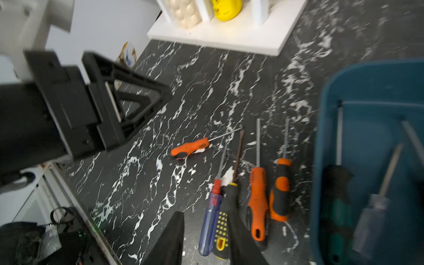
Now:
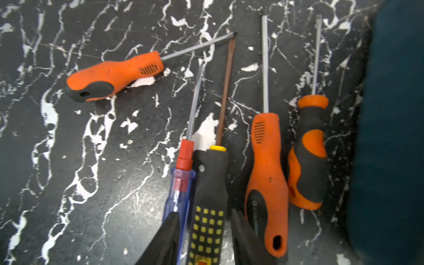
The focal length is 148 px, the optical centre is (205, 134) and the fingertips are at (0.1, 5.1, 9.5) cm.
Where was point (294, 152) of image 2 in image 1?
[272, 188]
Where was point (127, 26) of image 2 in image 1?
[194, 125]
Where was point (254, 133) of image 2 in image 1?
[250, 177]
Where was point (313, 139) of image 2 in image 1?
[280, 181]
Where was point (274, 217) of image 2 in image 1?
[256, 219]
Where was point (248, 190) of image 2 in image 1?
[247, 207]
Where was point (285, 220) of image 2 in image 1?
[262, 221]
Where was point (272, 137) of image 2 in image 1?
[258, 179]
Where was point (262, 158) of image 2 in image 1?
[253, 190]
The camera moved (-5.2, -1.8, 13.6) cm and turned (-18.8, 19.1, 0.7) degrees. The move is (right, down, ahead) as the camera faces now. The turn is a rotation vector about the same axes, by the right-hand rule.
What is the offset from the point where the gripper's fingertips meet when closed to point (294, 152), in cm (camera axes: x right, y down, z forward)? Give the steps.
Match in image 1: (272, 188)
Lens distortion: small
Without the rotation = (272, 188) rotated by (18.8, -19.1, -0.7) degrees = (216, 134)
Shift in x = 216 - 294 = -78 px
Pixels from centre = 216 - 205 = 11 px
Depth = (focal length * move right - pixels from centre * move ahead) / shift = (148 * (-5.2) - 11 * 13.6) / (-78) = (-769.6 - 149.6) / (-78) = -919.2 / (-78) = 11.8 cm
Right of the camera: about 7.0 cm
Down from the camera: about 1.3 cm
From the fingertips = (right, down, depth) - fingertips = (7.0, 1.3, 11.8) - (0.1, 5.1, 9.5) = (6.9, -3.8, 2.3) cm
Between the fingers? no
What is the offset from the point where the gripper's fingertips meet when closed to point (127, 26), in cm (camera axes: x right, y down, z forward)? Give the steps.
Match in image 1: (194, 125)
Lens distortion: small, but non-square pixels can throw off triangulation
Depth: about 15.8 cm
Right of the camera: about -8.3 cm
Down from the camera: about -10.7 cm
From the fingertips = (right, down, depth) - fingertips = (-8.3, -10.7, 15.8) - (0.1, 5.1, 9.5) = (-8.4, -15.8, 6.3) cm
Between the fingers? no
